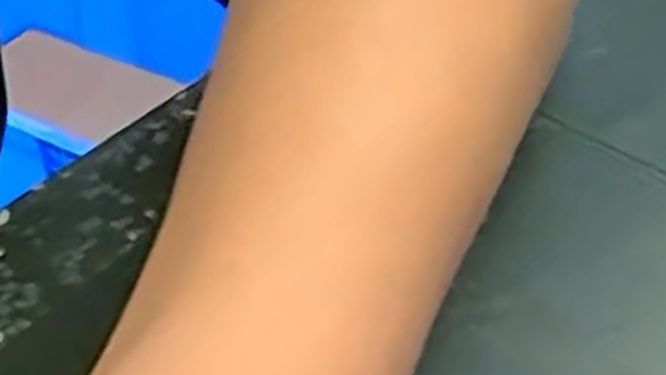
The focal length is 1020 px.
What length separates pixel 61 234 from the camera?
0.698ft

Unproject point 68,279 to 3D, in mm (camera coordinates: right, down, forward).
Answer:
(-52, 18, 205)

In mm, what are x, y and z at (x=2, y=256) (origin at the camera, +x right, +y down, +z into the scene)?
(-65, 14, 209)

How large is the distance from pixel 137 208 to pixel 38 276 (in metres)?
0.026

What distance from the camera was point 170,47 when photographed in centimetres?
137.0

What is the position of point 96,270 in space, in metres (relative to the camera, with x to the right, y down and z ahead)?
(-0.046, 0.017, 0.206)

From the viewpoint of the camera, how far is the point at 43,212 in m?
0.217

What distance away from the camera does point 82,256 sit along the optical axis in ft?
0.686

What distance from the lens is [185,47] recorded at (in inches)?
53.56

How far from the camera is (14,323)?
196 millimetres

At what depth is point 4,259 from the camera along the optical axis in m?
0.208

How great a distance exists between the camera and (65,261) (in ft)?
0.681

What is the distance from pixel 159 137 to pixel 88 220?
3.0 centimetres

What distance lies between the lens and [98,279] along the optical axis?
0.673ft
